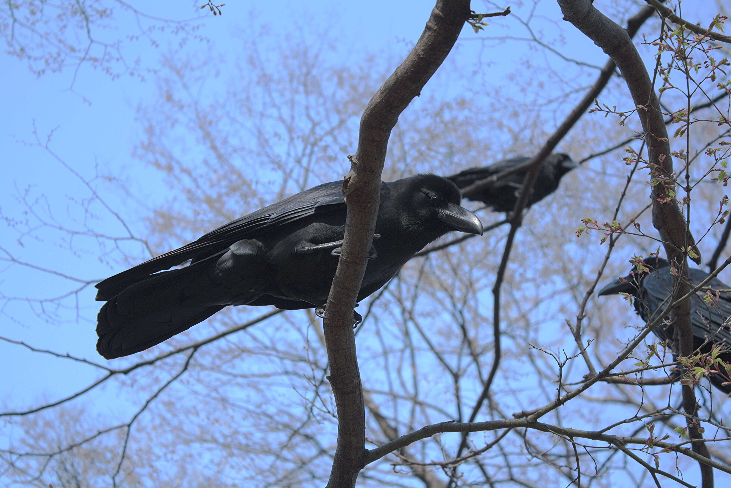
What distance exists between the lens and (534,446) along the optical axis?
6.53 meters

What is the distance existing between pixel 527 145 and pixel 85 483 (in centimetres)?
784

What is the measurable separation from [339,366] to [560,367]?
1.05m

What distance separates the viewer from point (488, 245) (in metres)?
9.25

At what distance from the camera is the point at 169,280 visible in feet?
11.3

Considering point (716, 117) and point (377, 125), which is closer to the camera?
point (377, 125)

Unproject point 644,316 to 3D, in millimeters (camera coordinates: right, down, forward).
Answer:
(2518, 653, 5211)

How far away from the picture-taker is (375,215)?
2555 mm

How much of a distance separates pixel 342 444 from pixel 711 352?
1.80m

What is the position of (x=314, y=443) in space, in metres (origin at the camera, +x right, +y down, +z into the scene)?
(-0.74, 2.88, 8.35)

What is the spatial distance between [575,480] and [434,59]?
6.86 feet

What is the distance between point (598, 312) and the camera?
9156 mm

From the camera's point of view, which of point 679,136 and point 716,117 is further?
point 716,117

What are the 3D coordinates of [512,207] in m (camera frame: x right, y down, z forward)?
(1.84, -0.46, 7.25)

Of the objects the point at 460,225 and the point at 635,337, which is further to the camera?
the point at 460,225

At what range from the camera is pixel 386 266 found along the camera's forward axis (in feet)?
11.3

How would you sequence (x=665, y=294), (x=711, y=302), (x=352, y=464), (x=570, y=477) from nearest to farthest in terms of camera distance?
(x=711, y=302) < (x=352, y=464) < (x=665, y=294) < (x=570, y=477)

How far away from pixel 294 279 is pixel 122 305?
1038 millimetres

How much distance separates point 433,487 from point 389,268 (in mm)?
5722

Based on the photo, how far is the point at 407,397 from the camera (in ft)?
29.4

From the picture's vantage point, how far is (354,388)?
9.57 feet

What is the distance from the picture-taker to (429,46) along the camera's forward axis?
1.98 metres

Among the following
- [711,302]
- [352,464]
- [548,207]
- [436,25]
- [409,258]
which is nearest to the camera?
[436,25]
